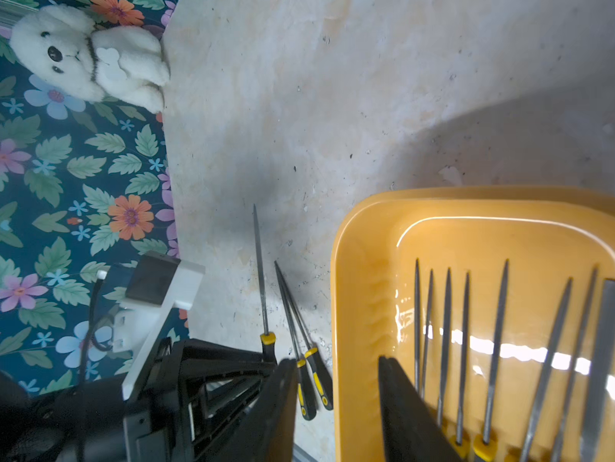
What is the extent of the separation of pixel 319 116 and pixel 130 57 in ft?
1.637

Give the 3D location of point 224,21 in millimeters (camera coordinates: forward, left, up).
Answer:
(389, 121, 290)

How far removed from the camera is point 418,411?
2.48 inches

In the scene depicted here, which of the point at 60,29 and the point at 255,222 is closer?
the point at 255,222

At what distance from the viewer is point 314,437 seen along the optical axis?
0.326m

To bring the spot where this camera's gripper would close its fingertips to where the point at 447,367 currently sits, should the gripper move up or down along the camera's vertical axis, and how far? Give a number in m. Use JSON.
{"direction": "down", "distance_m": 0.047}

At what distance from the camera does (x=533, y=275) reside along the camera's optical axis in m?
0.145

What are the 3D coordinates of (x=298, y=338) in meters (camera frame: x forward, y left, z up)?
(0.330, 0.009, -0.125)

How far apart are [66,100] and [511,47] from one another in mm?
795

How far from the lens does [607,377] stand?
0.412 ft

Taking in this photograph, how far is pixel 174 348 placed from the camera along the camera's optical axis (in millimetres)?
217

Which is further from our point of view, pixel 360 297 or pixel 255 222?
pixel 255 222

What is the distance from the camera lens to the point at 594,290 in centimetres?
12.7

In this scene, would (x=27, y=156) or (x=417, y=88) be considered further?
(x=27, y=156)

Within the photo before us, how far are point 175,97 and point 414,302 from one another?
608mm

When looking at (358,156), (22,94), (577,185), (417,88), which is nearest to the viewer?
(577,185)

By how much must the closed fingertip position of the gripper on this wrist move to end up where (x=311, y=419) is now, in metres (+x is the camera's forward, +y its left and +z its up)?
(0.211, 0.003, -0.156)

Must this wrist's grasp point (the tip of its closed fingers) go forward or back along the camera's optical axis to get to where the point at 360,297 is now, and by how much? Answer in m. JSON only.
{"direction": "forward", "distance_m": 0.096}

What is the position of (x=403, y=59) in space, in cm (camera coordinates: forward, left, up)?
(19.4, -7.6, 12.5)

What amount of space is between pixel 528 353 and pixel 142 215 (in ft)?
2.525

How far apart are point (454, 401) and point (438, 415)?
1.7 centimetres

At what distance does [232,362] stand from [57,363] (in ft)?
1.959

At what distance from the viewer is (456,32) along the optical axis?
165 mm

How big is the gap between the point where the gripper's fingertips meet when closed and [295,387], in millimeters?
13

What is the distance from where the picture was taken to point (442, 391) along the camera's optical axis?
19.0cm

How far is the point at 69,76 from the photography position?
50.7 cm

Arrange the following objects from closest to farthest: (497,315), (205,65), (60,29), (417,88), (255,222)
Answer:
(497,315)
(417,88)
(255,222)
(205,65)
(60,29)
